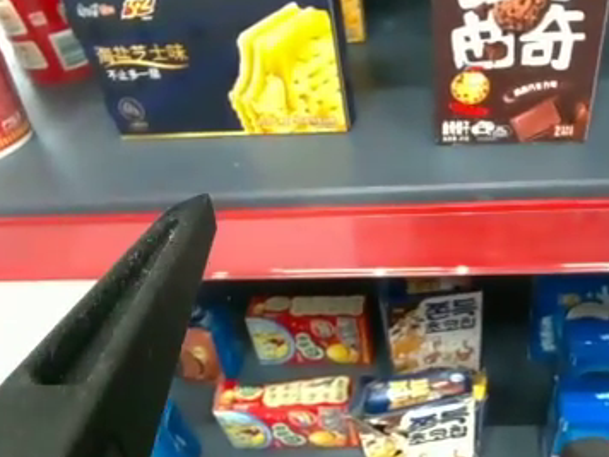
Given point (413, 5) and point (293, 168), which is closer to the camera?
point (293, 168)

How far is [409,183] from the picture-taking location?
1.019 feet

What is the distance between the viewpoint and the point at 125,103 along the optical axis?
0.381 metres

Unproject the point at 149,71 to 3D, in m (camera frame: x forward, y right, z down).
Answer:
(0.362, -0.092, -0.095)

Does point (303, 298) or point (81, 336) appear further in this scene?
point (303, 298)

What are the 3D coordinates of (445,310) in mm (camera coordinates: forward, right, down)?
(569, 146, 85)

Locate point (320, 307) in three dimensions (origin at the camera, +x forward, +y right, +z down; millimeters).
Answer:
(650, 20, 90)

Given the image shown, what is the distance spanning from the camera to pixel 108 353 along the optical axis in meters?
0.086

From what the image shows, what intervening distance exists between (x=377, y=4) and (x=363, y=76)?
0.137 m

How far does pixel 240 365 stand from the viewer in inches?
28.19

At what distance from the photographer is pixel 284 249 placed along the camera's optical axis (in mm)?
324

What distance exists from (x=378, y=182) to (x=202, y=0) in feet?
0.457

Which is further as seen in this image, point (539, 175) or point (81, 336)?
point (539, 175)

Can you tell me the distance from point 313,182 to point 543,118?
137mm

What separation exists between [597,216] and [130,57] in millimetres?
285

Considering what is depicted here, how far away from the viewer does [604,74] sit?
1.248 ft

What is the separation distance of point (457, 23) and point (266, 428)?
0.480 metres

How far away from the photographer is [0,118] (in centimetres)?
39.9

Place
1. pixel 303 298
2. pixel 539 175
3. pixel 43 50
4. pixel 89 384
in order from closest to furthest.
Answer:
pixel 89 384
pixel 539 175
pixel 43 50
pixel 303 298

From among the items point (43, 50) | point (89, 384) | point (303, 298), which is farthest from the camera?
point (303, 298)

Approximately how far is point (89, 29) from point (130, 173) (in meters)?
0.085

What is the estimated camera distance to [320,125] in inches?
14.27

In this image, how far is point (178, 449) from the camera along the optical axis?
603mm
